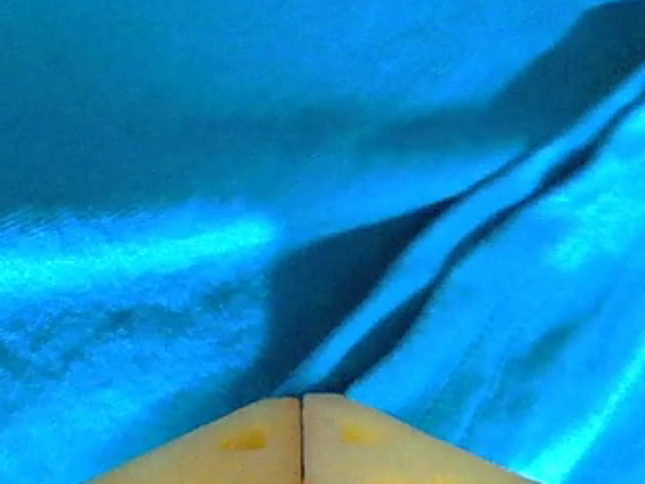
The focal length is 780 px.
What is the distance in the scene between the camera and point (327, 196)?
11.9 cm

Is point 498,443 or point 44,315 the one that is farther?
point 498,443

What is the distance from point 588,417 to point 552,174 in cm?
4.7

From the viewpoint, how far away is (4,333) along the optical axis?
0.101 meters

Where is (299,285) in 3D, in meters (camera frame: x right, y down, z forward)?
(-0.004, 0.007, 0.123)

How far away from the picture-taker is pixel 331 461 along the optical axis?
0.253 feet

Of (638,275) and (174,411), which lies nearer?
(174,411)

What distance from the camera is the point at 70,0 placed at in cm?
9.3

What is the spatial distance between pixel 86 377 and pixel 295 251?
35 mm

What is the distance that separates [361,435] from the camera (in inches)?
3.27

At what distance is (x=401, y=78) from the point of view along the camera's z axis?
0.405 ft

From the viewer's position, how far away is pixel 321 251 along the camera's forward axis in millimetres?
122

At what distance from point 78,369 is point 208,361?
19mm

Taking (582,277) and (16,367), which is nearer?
(16,367)

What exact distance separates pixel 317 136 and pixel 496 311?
0.045 m

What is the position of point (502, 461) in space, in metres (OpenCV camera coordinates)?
(0.031, 0.038, 0.140)

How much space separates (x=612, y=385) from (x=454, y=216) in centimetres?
5.2

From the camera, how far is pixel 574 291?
0.146 meters

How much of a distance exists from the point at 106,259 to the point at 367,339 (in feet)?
0.138

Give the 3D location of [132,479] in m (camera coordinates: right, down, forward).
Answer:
(-0.018, 0.022, 0.074)

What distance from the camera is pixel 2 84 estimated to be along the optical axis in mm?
91
